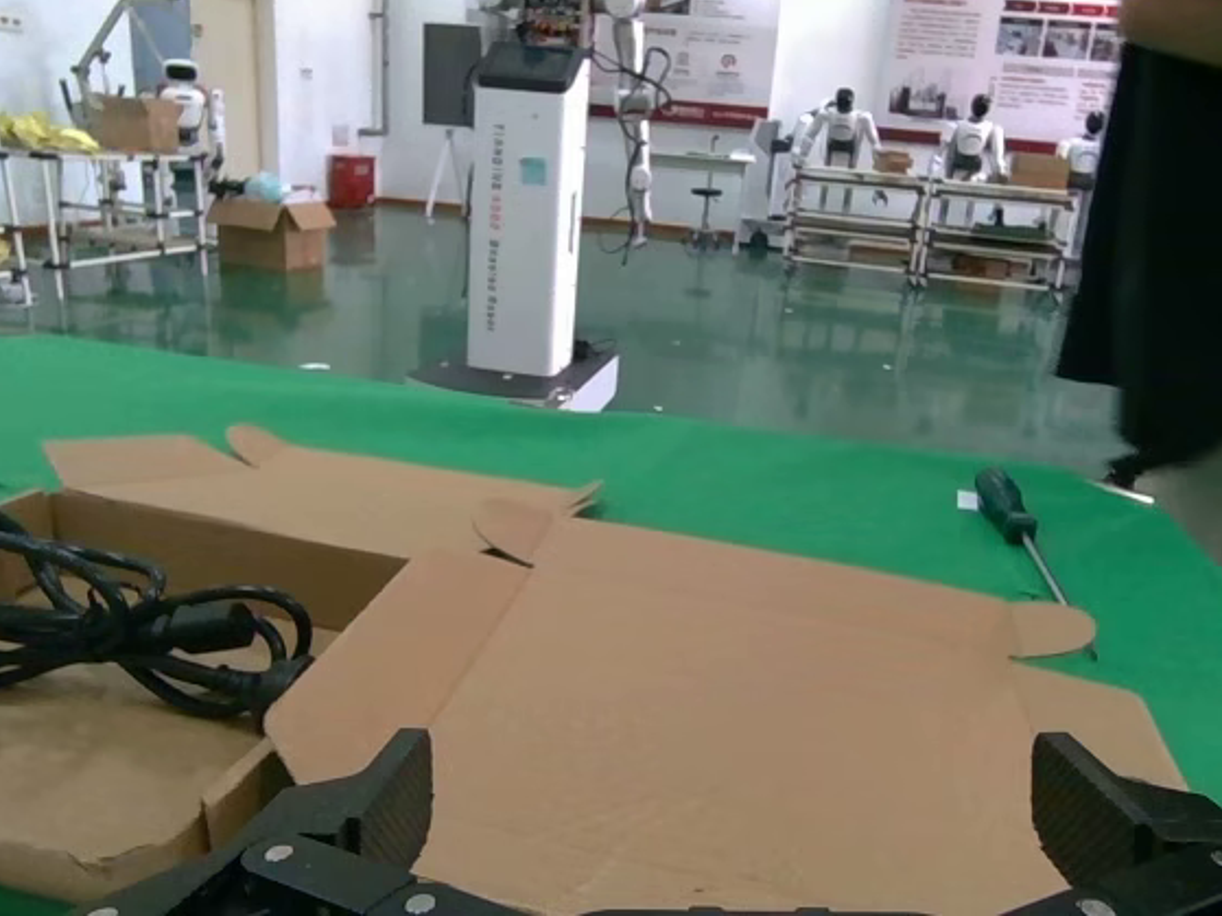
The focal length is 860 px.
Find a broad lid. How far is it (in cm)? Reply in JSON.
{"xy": [729, 722], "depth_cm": 33.5}
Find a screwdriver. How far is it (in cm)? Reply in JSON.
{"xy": [1013, 525], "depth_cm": 64.4}
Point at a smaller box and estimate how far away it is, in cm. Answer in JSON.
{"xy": [95, 788], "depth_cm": 33.7}
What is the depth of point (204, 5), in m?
5.301
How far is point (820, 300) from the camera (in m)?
5.130
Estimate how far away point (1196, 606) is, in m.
0.572
